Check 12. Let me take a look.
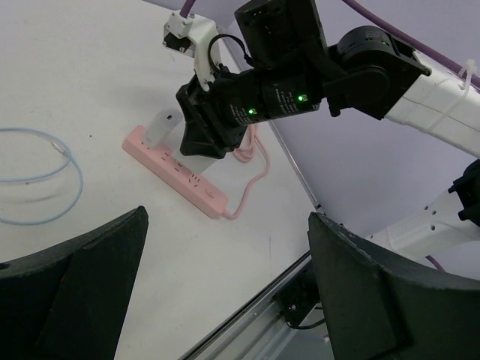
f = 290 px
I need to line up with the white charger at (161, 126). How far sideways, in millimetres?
113 to the left
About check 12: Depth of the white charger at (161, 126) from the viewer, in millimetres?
436
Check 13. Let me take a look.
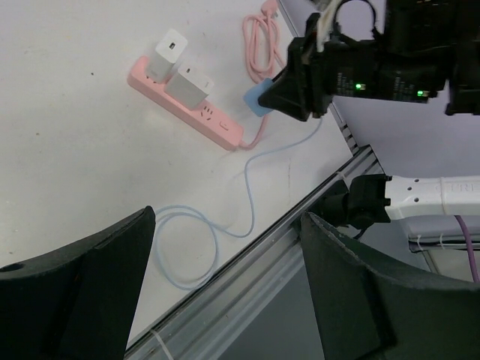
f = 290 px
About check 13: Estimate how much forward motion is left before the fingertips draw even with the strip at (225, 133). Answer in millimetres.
294
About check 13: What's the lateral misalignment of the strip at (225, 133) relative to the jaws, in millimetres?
21 to the left
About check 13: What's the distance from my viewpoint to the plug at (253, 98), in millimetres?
413
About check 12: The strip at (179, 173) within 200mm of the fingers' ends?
no
